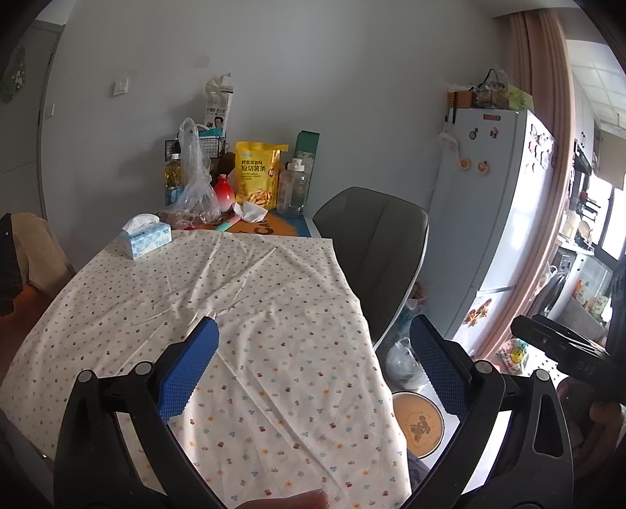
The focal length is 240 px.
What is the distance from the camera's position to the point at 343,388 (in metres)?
0.31

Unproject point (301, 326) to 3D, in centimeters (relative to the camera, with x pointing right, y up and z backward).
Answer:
(-1.9, -13.6, -41.9)

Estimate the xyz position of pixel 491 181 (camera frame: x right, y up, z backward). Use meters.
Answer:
(0.805, 0.314, -0.832)

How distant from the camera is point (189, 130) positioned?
0.66 metres

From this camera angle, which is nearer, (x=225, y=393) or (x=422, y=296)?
(x=225, y=393)

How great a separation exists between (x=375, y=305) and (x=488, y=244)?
0.60 meters

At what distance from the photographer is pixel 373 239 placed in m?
0.92

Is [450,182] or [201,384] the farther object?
[450,182]

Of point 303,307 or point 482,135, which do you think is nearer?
point 303,307

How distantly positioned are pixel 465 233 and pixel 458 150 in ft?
1.42

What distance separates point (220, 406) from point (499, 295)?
4.473 feet

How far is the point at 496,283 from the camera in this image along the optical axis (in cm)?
94.0

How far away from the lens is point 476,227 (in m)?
0.94

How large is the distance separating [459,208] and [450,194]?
97 millimetres

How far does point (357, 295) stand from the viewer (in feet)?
3.14

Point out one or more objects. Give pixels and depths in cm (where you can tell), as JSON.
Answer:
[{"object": "yellow snack bag", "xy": [260, 172], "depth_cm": 90.1}, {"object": "crumpled white tissue", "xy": [250, 212], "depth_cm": 89.1}, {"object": "red vase", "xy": [224, 192], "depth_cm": 85.0}, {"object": "clear water bottle", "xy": [292, 188]}, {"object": "dotted tablecloth", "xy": [243, 313], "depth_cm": 42.2}, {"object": "tissue box", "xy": [146, 237], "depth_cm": 52.3}]

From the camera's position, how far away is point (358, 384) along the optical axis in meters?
0.32

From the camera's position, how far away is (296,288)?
1.721 feet
